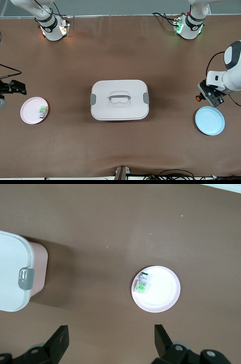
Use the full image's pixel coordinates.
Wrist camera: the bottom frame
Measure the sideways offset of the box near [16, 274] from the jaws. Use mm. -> 292 mm to the left
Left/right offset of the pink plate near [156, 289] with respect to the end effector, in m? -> 0.150 m to the right
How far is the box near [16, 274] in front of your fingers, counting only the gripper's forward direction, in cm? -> 26.6 cm
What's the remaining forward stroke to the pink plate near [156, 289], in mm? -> 403 mm
